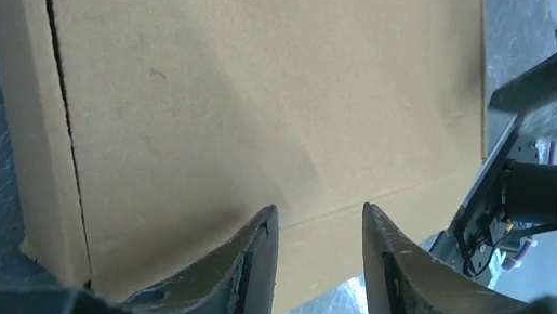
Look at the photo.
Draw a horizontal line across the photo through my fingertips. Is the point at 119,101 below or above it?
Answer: Above.
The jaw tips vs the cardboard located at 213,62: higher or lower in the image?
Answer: Lower.
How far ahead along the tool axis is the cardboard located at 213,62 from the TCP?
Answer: 0.033 m.
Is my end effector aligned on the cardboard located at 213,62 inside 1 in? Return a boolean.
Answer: False
